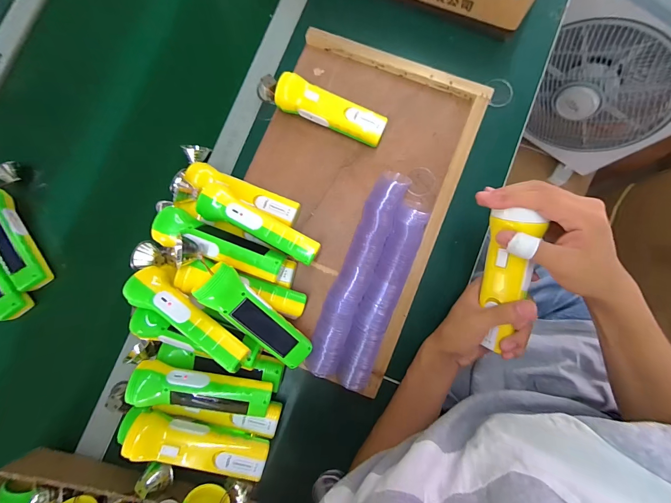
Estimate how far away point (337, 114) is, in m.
0.418
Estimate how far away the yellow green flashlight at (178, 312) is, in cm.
36.0
